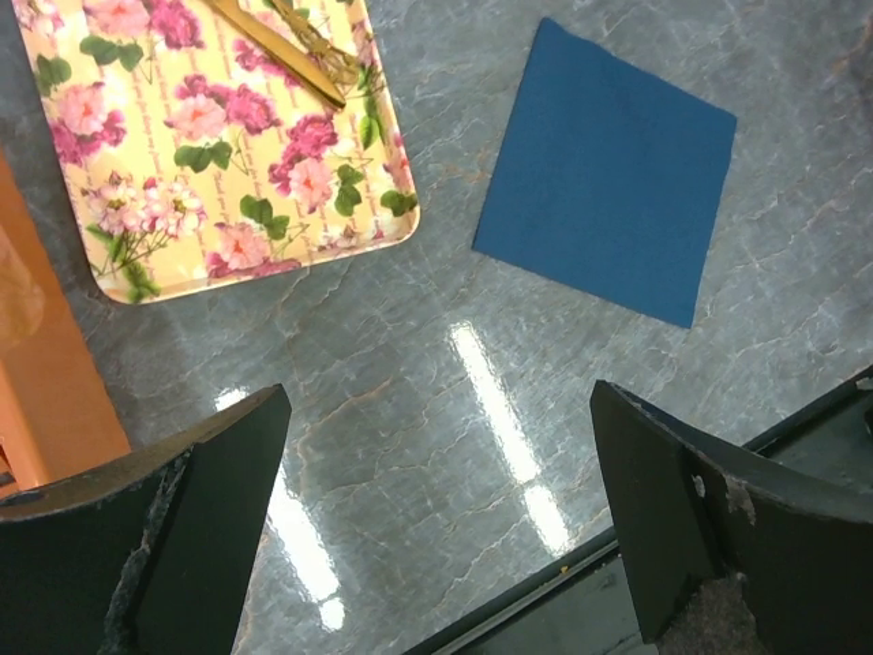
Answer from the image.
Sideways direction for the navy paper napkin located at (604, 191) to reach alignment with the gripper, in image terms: left.
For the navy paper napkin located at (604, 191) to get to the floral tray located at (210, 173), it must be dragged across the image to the left.
